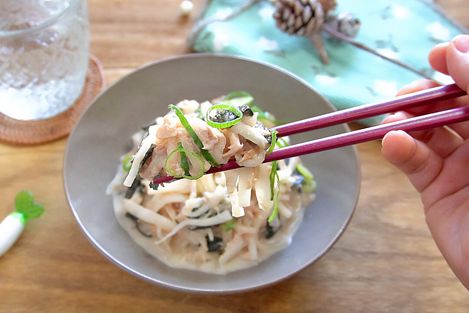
[request] Tell me the actual length of the sliced green onion at (193, 136). I need it in meters. Roughly is fine. Answer in a sentence.
[reply] Measured along its longest side, the sliced green onion at (193, 136) is about 0.03 meters.
